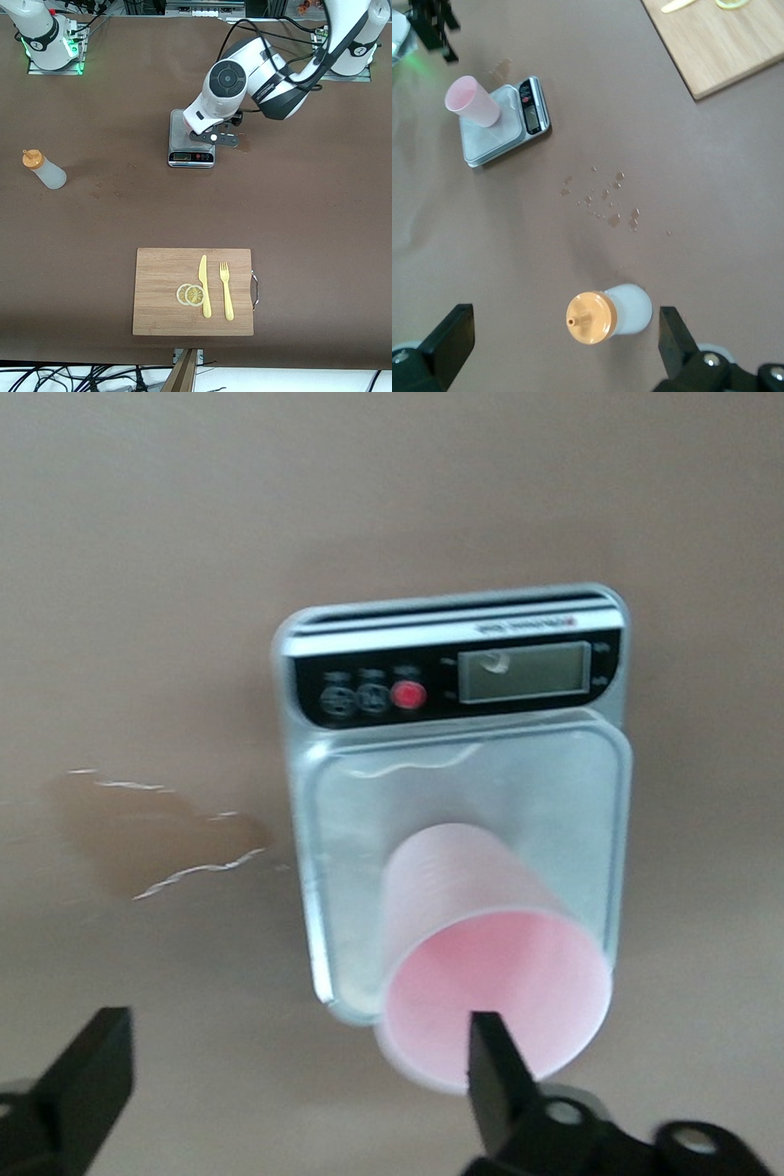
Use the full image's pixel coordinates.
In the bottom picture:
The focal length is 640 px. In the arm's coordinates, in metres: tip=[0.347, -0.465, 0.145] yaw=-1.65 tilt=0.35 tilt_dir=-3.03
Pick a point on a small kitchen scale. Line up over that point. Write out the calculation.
Small kitchen scale: pixel (454, 799)
Where the gripper would land: (296, 812)
Error right in the image ≈ 0.069 m
Error up in the image ≈ 0.004 m
Image right, in the arm's axes = (cos(yaw), sin(yaw)) = (cos(-1.65), sin(-1.65)) = (-0.079, -0.997)
Image up, in the arm's axes = (-sin(yaw), cos(yaw)) = (0.997, -0.079)
Move = error right * image right + error up * image up = 0.069 * (-0.079, -0.997) + 0.004 * (0.997, -0.079) = (-0.001, -0.069) m
New position = tip + move = (0.347, -0.465) + (-0.001, -0.069) = (0.346, -0.534) m
Distance to move = sqrt((-0.001)^2 + (-0.069)^2) = 0.069 m
Lined up before the move (within 0.02 m)? 0.069 >= 0.02, so no
